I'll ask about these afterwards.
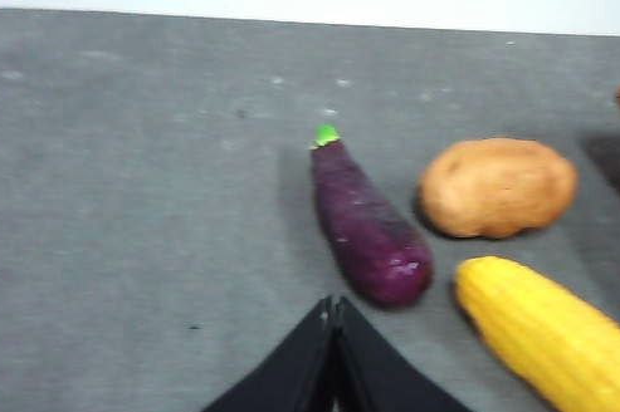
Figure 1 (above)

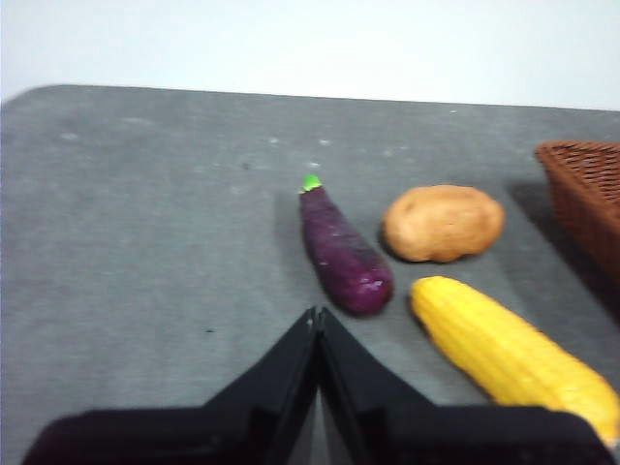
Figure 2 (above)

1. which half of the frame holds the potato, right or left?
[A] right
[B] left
A
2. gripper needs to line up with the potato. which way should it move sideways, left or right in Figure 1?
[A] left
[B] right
B
